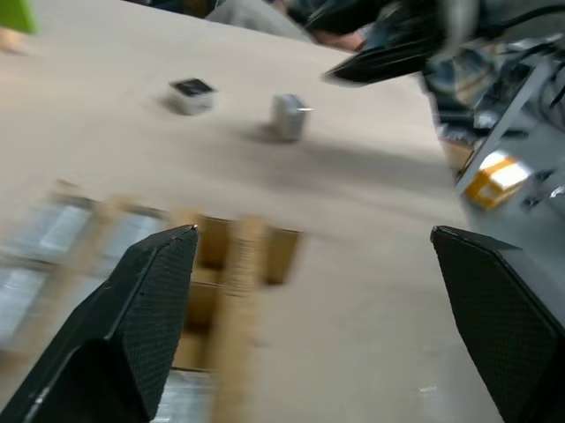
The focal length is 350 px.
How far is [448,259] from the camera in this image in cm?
9.5

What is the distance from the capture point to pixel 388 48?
27.1 cm

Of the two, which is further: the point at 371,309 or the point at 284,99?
the point at 284,99

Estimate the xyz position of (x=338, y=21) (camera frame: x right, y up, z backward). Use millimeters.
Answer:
(45, 160, -290)

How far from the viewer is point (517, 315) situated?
66 millimetres

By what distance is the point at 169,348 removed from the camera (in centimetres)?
8.0

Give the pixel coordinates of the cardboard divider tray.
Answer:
[229,264]

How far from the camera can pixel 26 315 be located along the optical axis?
16.4cm

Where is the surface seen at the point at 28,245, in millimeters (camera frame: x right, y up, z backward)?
(-140, -18, -190)

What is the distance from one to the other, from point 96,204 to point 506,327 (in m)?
0.227

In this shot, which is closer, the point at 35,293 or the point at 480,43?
the point at 35,293

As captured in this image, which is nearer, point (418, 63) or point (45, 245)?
point (45, 245)

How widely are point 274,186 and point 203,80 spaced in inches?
8.77

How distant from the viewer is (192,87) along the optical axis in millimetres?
405

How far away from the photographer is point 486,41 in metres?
0.281

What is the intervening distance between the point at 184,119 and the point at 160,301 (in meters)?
0.345

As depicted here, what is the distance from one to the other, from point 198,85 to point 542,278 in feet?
1.354

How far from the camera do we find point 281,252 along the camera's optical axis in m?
0.230
